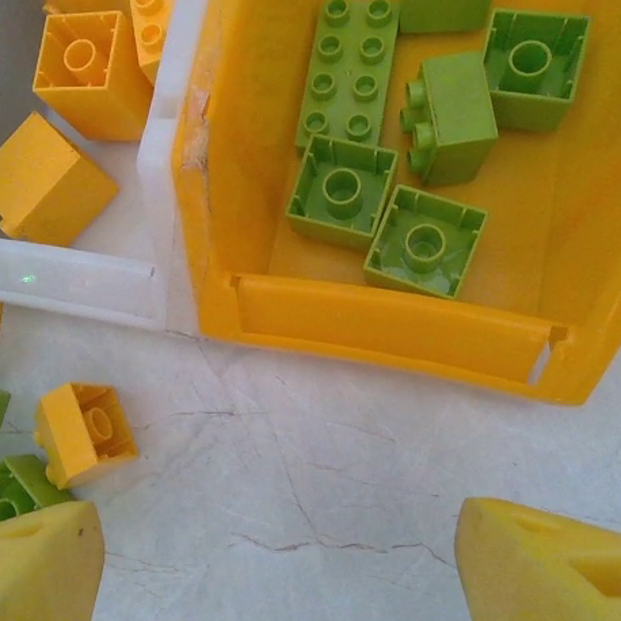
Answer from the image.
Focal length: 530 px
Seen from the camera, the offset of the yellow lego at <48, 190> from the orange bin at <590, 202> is 6.9 inches to the left, 0.7 inches up and 2.1 inches forward.
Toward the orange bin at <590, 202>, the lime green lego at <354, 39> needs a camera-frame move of 2.3 inches to the right, 3.0 inches down and 2.2 inches back.
